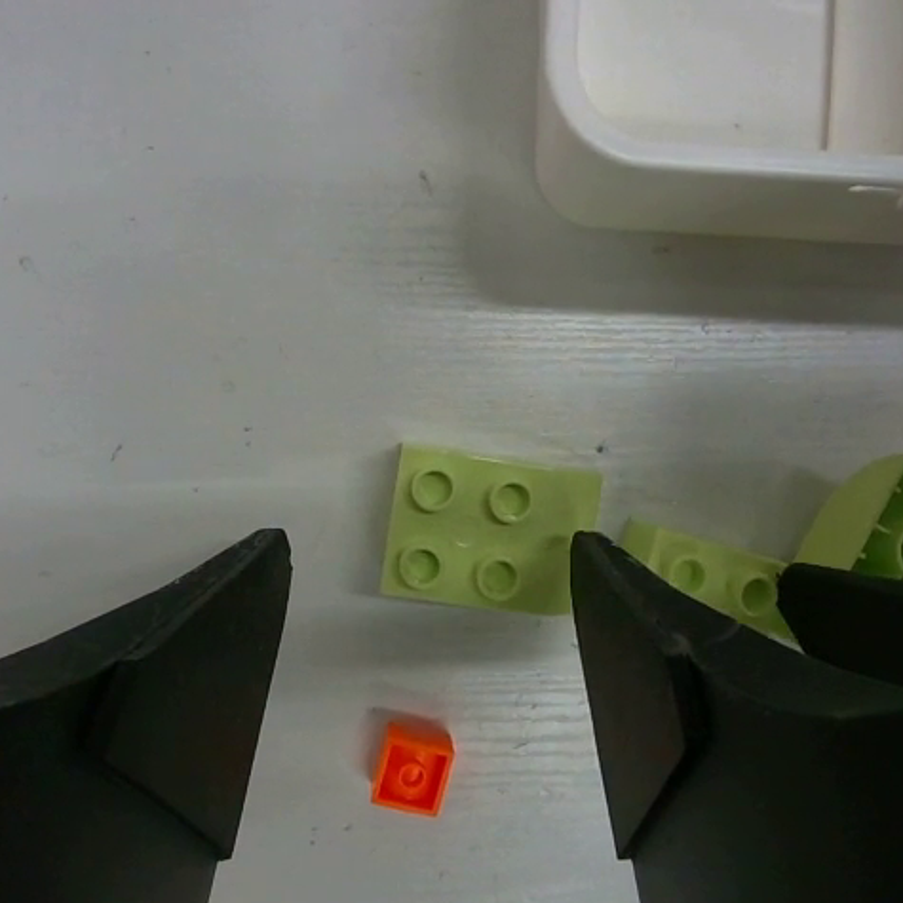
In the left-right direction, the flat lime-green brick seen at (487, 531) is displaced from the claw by 10mm right.
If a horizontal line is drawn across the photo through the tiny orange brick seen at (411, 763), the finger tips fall above it.
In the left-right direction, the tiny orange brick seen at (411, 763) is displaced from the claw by 7mm left.
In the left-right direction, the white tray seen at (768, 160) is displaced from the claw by 52mm right.
